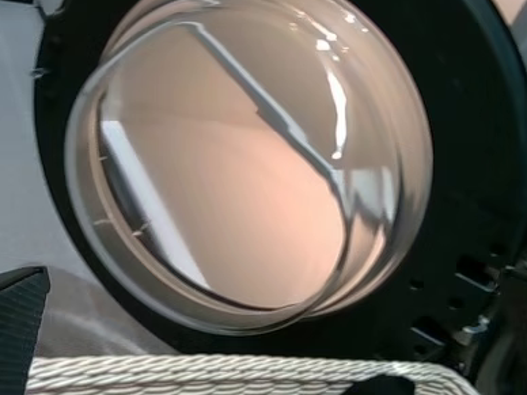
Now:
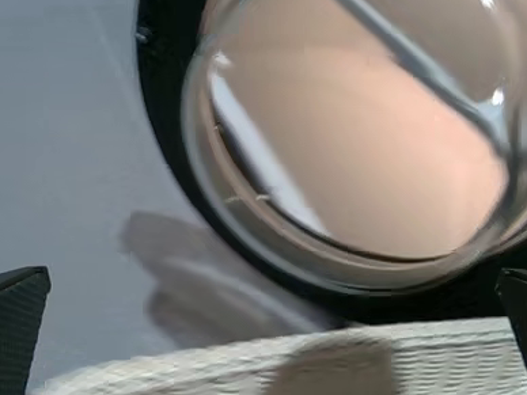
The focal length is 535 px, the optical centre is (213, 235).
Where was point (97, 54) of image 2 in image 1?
[9, 107]
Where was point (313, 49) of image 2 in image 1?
[190, 100]
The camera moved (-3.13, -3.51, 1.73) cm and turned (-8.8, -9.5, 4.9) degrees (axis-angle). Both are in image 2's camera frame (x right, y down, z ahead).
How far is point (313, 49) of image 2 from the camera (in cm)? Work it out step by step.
In image 1: (190, 100)
Lens distortion: small
Corrected for the turn = (190, 100) rotated by (8.8, 9.5, -4.9) degrees = (264, 6)
Parallax in x = 264 - 313 = -49 px
Pixels from centre = 264 - 213 = 51 px
Depth = (focal length · move right - pixels from centre · move ahead) / parallax = (535 · (-3.13) - 51 · 1.73) / (-49) = (-1674.55 - 88.23) / (-49) = -1762.78 / (-49) = 36.0 cm
